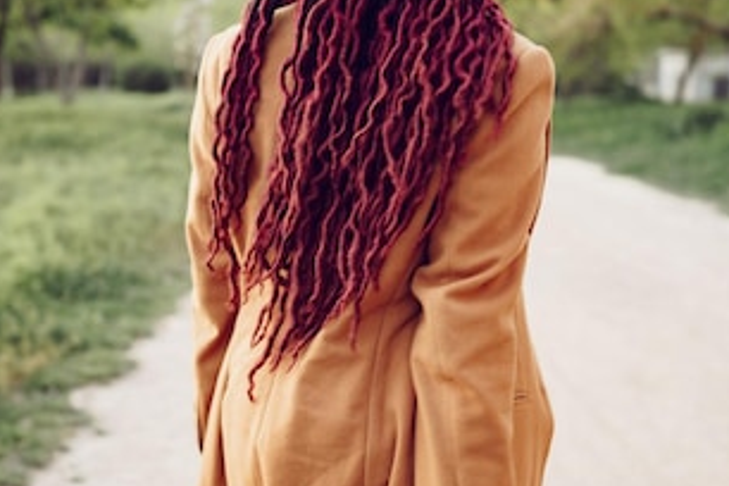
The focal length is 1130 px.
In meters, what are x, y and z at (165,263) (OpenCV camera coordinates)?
(-1.64, 0.17, 9.31)

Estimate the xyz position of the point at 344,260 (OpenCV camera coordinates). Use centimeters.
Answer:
(-3, 3, 161)

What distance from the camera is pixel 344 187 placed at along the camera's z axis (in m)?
1.64

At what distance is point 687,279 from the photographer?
849 cm

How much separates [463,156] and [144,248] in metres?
8.33

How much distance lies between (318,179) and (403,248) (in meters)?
0.17

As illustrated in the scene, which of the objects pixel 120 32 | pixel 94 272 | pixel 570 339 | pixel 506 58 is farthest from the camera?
pixel 120 32

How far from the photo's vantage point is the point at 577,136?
74.6 feet

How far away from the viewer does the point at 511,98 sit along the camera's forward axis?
155 centimetres

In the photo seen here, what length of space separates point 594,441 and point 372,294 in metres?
3.66

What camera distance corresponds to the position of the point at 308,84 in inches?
65.2

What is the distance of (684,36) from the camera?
27018 millimetres

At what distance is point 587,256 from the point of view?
9.37 metres

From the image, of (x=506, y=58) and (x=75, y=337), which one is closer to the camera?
(x=506, y=58)

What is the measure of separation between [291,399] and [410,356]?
0.18m

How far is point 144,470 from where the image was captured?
485 cm

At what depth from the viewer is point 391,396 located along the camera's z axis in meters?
1.61

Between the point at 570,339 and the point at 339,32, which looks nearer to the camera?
the point at 339,32

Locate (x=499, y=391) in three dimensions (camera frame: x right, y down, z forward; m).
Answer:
(0.18, 0.20, 1.55)

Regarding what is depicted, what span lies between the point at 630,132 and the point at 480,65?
66.2ft

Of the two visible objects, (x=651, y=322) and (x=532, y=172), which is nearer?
(x=532, y=172)

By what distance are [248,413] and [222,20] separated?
4467 cm

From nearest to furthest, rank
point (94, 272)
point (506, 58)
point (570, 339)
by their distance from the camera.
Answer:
point (506, 58), point (570, 339), point (94, 272)
